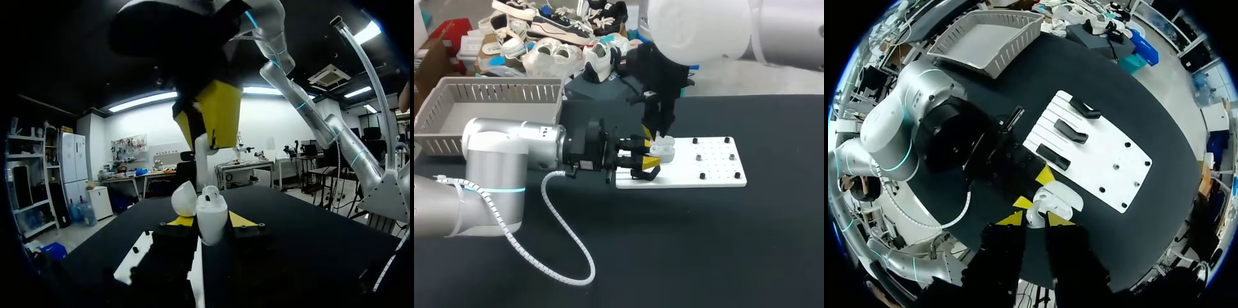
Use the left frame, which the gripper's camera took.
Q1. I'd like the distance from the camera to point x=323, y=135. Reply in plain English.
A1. 1.5 ft, roughly.

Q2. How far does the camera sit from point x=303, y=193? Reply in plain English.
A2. Roughly 7.6 ft from the viewpoint.

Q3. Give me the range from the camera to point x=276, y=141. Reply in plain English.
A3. Approximately 10.5 ft.

